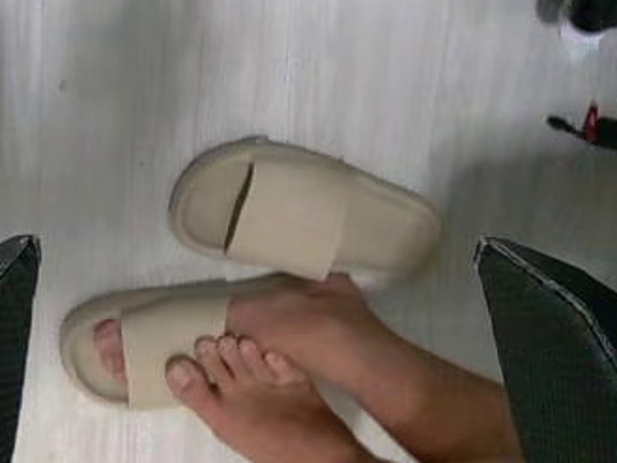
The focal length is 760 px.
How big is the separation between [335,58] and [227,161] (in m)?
0.132

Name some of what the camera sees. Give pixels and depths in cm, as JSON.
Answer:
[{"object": "beige slipper", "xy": [161, 346], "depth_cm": 59.0}]

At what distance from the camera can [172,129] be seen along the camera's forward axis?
60.3 centimetres

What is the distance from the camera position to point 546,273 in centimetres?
10.2

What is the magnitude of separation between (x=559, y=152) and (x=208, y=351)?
0.379 meters

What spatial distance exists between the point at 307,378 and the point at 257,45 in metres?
0.265

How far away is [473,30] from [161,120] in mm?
280

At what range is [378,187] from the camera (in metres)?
0.635

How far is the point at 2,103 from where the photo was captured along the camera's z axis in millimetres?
551

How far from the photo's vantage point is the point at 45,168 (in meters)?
0.577

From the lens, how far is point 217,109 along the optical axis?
60.6 centimetres

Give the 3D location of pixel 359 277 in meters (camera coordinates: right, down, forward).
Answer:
(0.044, 0.039, 0.682)

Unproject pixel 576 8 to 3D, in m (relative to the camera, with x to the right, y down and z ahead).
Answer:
(0.210, -0.177, 0.613)

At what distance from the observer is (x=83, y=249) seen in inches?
23.68

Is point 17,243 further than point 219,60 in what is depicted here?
No

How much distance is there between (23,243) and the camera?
0.100 m

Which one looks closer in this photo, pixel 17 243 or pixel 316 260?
pixel 17 243
